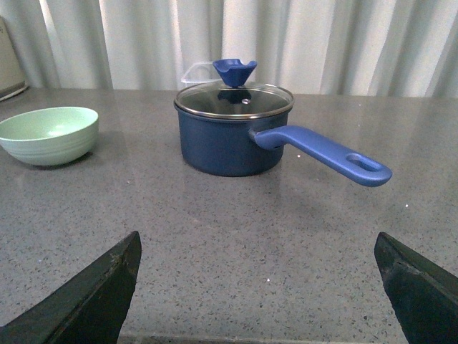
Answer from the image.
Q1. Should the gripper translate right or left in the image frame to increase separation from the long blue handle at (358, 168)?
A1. Left

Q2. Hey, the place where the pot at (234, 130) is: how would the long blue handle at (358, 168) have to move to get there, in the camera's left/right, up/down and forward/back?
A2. 9.6 cm left, then 4.9 cm up, then 13.0 cm forward

